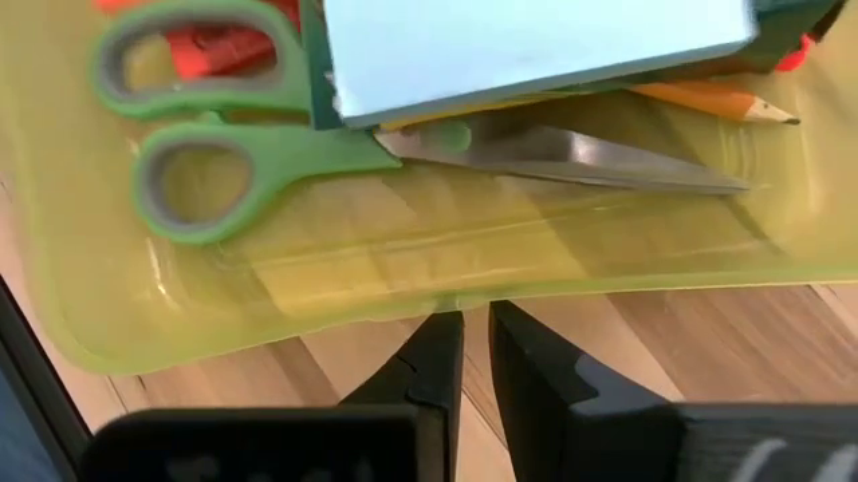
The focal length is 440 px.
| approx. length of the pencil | 4 centimeters |
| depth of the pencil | 11 centimeters |
